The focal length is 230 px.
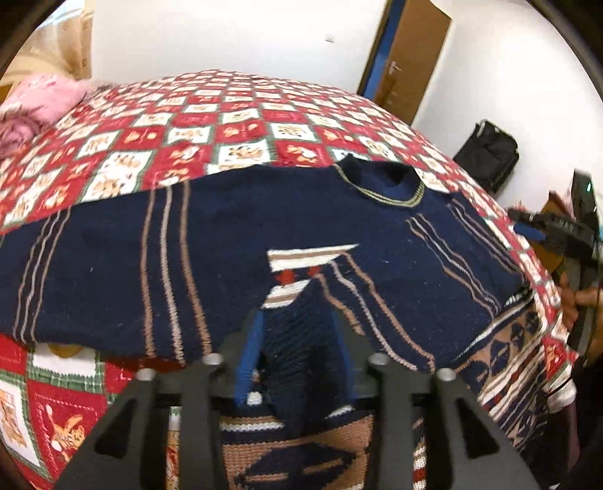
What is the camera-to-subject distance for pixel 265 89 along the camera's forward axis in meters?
0.661

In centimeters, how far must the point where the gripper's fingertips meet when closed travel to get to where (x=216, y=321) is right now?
4.8

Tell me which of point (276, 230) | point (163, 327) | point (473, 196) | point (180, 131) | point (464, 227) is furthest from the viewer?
point (473, 196)

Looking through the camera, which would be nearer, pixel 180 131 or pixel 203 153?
pixel 203 153

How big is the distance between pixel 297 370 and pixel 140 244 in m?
0.158

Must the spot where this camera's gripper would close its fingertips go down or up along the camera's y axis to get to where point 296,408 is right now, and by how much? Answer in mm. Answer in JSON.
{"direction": "down", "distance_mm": 48}

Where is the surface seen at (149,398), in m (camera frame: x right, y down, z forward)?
(-0.045, 0.044, 0.051)

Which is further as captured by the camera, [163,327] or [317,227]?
[317,227]

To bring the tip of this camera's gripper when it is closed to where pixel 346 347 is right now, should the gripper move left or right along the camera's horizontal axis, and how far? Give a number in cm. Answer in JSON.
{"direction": "right", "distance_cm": 2.1}

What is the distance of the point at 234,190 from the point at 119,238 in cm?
12.3

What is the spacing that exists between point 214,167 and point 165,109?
345mm

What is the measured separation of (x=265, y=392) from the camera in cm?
11.1

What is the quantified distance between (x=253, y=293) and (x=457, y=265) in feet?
0.715

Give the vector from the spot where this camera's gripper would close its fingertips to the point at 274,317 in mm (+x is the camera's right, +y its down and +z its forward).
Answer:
(-12, 3, 11)

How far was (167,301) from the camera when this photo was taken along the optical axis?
0.455 ft

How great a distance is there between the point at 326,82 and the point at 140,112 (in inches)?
79.52

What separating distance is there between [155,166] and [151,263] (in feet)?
0.590

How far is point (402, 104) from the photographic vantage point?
68.15 inches

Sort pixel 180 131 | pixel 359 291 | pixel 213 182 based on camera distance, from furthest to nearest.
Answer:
pixel 180 131 > pixel 213 182 > pixel 359 291

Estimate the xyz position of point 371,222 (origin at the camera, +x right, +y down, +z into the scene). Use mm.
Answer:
(81, -36, 232)

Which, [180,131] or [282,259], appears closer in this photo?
[282,259]

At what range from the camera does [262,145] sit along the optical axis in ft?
1.057

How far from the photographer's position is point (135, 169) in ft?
0.788

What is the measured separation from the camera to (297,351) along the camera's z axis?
12.7 cm

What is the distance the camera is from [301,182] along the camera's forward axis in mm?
244

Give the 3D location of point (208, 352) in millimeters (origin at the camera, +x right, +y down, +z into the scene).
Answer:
(-48, 53, 114)

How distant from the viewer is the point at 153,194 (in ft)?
0.667
